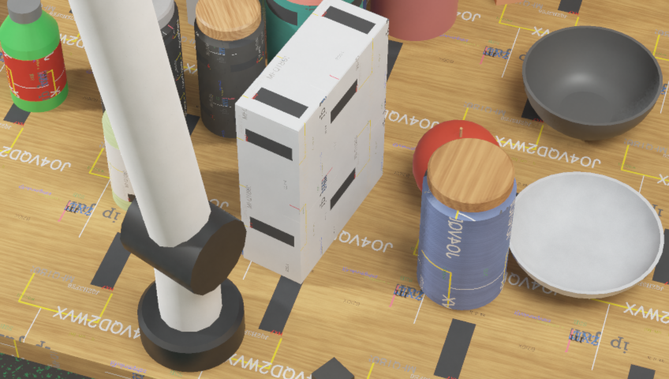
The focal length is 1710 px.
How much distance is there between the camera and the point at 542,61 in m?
1.612

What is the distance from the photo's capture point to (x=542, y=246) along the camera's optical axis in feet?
4.921

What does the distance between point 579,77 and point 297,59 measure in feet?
1.191

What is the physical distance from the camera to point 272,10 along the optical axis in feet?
4.956

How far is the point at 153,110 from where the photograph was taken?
3.841 feet

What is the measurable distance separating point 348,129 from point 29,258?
1.005ft

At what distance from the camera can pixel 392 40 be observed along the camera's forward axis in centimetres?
167.4

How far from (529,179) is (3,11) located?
1.451 meters

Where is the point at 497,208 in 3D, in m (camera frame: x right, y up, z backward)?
(0.130, -0.015, -1.366)

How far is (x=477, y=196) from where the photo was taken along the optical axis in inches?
53.26

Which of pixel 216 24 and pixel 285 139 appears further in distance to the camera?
pixel 216 24

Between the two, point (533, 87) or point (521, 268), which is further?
point (533, 87)

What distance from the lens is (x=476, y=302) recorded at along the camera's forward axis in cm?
144.6

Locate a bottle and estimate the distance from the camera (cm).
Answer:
(33, 57), 155.4 cm

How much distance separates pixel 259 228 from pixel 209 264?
0.133m

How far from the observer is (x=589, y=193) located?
152.0cm

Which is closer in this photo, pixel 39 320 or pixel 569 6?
pixel 39 320

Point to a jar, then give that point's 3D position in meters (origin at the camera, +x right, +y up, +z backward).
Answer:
(465,223), at (0.105, -0.027, -1.365)

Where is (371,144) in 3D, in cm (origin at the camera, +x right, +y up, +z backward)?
(3.3, 4.0, -149.8)
